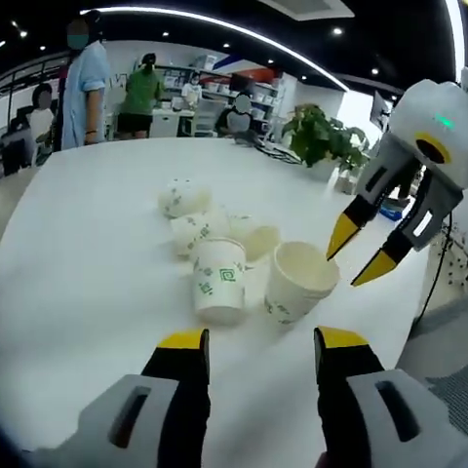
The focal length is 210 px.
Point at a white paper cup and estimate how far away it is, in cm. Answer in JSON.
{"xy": [305, 290], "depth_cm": 18.5}
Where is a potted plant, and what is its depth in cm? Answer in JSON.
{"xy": [323, 141], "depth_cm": 73.0}
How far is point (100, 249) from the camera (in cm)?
25.9
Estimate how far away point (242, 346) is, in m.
0.210
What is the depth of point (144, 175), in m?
0.506
